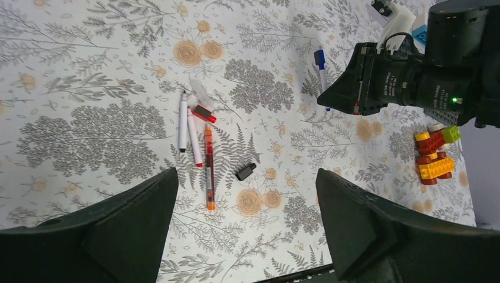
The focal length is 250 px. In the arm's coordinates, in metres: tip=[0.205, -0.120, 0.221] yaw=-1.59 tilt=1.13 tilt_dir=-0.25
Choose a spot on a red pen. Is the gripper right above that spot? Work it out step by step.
Red pen: at (210, 185)
Where the gripper would land: (179, 187)
Error right in the image ≈ 0.040 m
Error up in the image ≈ 0.003 m
Image right, in the arm's axes = (cos(yaw), sin(yaw)) = (cos(-1.59), sin(-1.59)) = (-0.019, -1.000)
Image up, in the arm's axes = (-sin(yaw), cos(yaw)) = (1.000, -0.019)
Move = error right × image right + error up × image up = 0.040 × (-0.019, -1.000) + 0.003 × (1.000, -0.019) = (0.002, -0.040) m
Target = tip + move = (0.205, -0.120) + (0.002, -0.040) = (0.207, -0.160) m
Length of the move = √(0.002² + (-0.040)²) = 0.040 m
Lined up (within 0.02 m)? 0.040 ≥ 0.02, so no
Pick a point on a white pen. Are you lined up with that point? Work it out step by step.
White pen: at (193, 135)
Where the gripper would land: (179, 187)
Error right in the image ≈ 0.014 m
Error up in the image ≈ 0.070 m
Image right, in the arm's axes = (cos(yaw), sin(yaw)) = (cos(-1.59), sin(-1.59)) = (-0.019, -1.000)
Image up, in the arm's axes = (-sin(yaw), cos(yaw)) = (1.000, -0.019)
Move = error right × image right + error up × image up = 0.014 × (-0.019, -1.000) + 0.070 × (1.000, -0.019) = (0.070, -0.015) m
Target = tip + move = (0.205, -0.120) + (0.070, -0.015) = (0.275, -0.135) m
Length of the move = √(0.070² + (-0.015)²) = 0.072 m
Lined up (within 0.02 m)? 0.072 ≥ 0.02, so no
